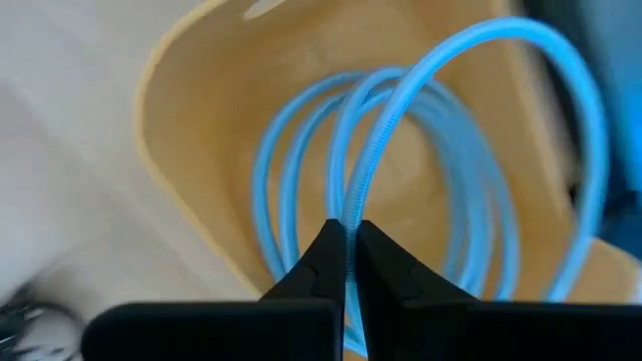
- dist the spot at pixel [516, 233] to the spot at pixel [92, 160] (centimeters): 25
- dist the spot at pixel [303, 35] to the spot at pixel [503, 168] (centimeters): 14
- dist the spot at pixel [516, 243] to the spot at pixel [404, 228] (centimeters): 7
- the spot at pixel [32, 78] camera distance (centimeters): 15
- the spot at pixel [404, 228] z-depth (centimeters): 21
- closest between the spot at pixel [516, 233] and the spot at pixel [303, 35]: spot at pixel [303, 35]
